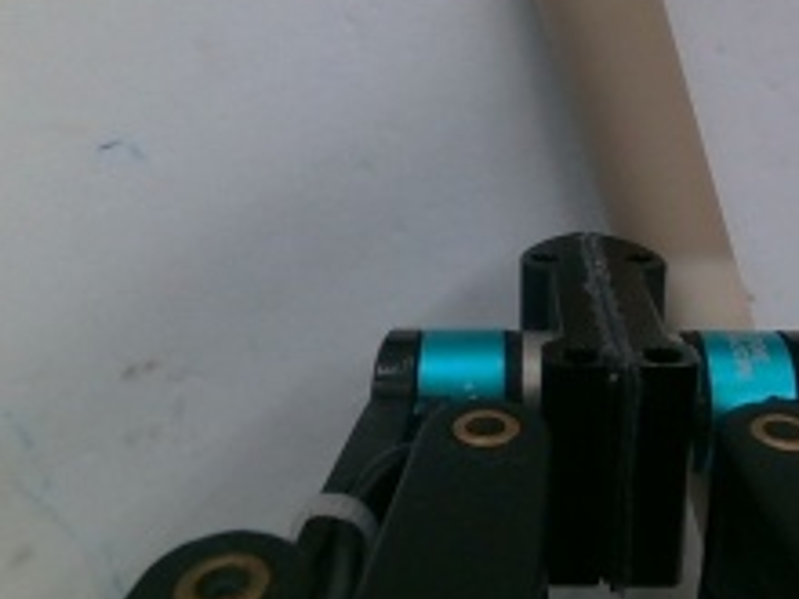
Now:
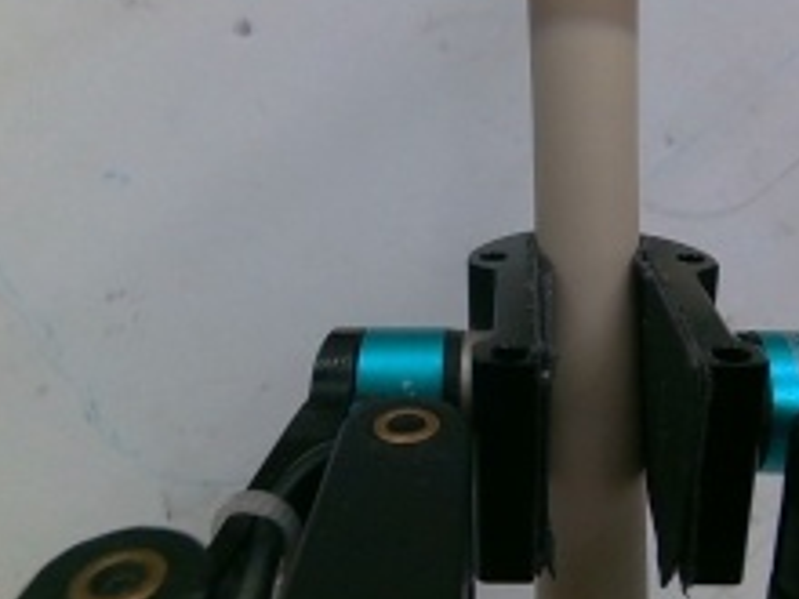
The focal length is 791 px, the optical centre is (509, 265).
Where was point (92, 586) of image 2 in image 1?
on the gripper
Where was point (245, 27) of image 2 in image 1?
out of view
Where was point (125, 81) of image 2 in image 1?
out of view
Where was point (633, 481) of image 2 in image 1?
moved
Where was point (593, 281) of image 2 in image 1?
moved
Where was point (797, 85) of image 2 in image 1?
out of view
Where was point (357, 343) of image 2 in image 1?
on the gripper
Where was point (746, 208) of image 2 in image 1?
out of view
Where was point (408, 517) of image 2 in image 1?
on the gripper
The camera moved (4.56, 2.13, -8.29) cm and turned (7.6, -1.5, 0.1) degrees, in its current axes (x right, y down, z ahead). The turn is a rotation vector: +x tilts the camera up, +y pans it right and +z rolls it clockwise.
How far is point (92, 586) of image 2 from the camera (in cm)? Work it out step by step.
Same point in image 1: it moves with the camera, so can't triangulate
Depth ≈ 5.4 cm
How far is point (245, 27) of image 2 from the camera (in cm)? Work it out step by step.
Same point in image 1: out of view, so can't triangulate
Depth ≈ 23.2 cm
